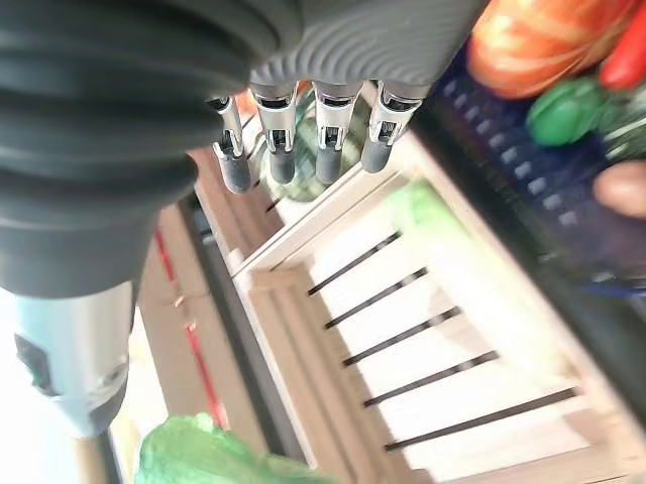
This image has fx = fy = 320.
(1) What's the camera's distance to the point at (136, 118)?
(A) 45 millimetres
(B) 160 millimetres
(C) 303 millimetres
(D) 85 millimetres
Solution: (A) 45 millimetres
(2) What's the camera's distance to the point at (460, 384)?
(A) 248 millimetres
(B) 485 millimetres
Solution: (B) 485 millimetres
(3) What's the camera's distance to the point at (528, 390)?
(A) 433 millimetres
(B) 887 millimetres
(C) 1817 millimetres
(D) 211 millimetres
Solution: (A) 433 millimetres
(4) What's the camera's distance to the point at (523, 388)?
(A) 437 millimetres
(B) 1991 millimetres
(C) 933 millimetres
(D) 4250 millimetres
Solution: (A) 437 millimetres
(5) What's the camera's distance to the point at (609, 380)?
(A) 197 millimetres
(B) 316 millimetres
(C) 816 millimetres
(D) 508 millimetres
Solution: (B) 316 millimetres
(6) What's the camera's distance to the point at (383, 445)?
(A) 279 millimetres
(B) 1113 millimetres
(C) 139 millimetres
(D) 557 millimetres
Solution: (D) 557 millimetres
